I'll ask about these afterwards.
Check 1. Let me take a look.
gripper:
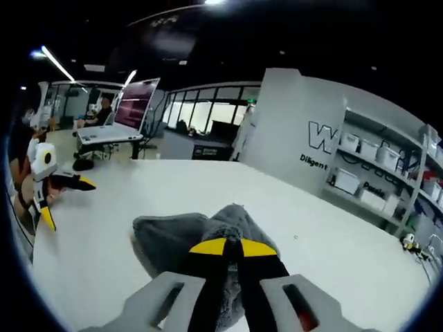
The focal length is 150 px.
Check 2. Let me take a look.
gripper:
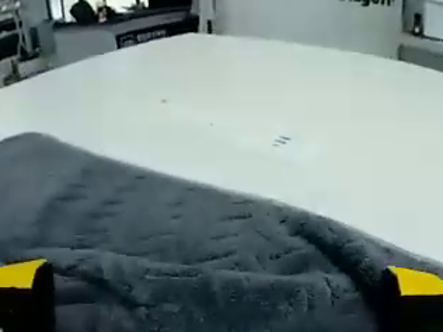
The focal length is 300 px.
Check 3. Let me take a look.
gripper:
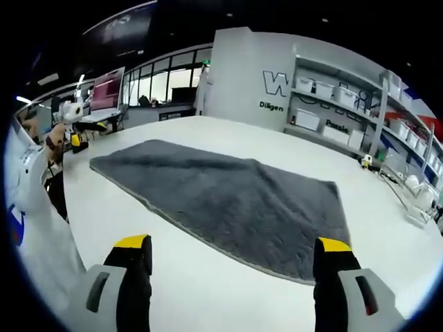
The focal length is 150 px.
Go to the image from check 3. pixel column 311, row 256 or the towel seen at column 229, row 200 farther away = the towel seen at column 229, row 200
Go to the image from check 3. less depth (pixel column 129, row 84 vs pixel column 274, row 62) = pixel column 274, row 62
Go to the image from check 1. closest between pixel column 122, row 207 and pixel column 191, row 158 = pixel column 122, row 207
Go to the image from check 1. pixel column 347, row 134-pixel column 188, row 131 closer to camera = pixel column 347, row 134
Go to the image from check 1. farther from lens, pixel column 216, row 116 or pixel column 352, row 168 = pixel column 216, row 116
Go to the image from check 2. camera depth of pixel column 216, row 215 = 0.2 metres
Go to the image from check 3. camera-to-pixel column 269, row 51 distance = 2.0 metres
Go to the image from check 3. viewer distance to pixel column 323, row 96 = 1.6 metres
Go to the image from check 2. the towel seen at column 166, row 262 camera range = 0.2 metres
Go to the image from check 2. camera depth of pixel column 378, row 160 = 0.3 metres
